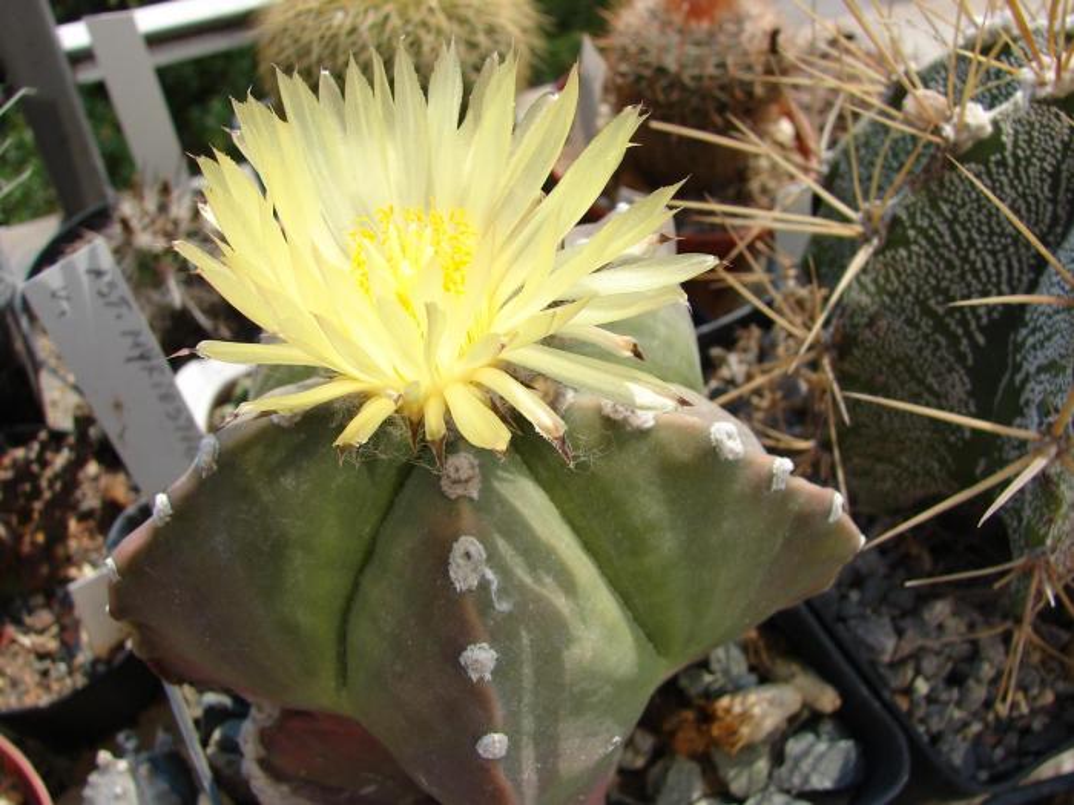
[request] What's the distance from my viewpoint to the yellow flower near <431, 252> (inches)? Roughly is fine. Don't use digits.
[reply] Seven inches
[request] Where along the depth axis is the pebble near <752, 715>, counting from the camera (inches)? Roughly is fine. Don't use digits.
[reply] Nine inches
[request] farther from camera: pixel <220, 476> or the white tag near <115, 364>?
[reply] The white tag near <115, 364>
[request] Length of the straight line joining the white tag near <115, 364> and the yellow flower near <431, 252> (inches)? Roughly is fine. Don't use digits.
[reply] Three inches
